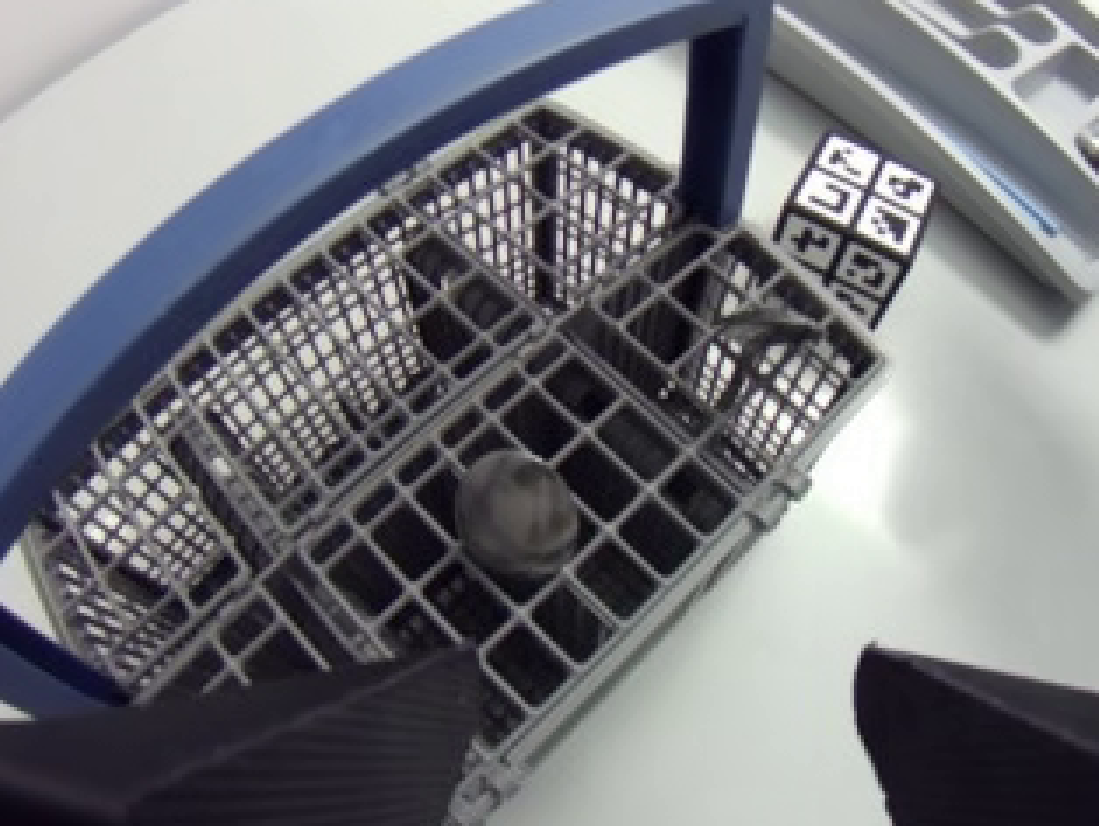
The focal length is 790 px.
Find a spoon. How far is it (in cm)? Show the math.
Pixel: (516, 516)
Opposite edges: (477, 466), (554, 574)
Size in pixels = √((554 − 477)² + (574 − 466)²) = 133 px
Actual size ≈ 3.0 cm
Distance = focal length × actual size ÷ size in pixels = 790 × 3.0 ÷ 133 = 17.8 cm
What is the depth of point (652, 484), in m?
0.190
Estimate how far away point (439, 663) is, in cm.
9.2
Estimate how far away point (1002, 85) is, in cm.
39.9
